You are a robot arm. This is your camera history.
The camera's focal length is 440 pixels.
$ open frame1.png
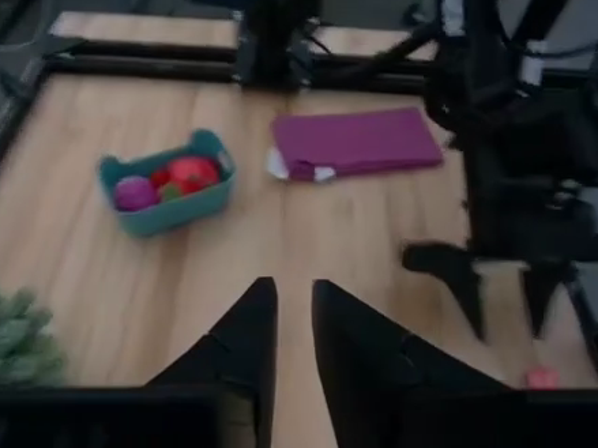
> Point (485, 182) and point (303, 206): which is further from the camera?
point (303, 206)
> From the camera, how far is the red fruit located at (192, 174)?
52.2 cm
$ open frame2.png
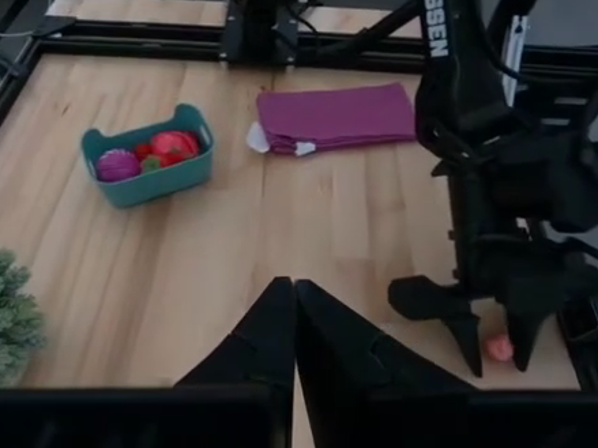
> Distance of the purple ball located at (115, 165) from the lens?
51.1 cm
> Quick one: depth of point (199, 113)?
55.5 cm
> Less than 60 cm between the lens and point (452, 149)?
yes
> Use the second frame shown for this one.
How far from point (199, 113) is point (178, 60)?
21.2 cm
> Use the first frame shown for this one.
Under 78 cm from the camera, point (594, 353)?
yes
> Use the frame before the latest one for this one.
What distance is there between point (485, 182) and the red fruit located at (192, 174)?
31.4 cm
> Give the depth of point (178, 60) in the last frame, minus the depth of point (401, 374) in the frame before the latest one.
64.4 cm
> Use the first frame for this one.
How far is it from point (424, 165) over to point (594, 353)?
29.5 cm
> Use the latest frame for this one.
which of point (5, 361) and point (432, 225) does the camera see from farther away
point (432, 225)
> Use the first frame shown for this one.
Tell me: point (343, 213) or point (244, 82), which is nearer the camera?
point (343, 213)
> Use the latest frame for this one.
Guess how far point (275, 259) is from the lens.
51.1 cm
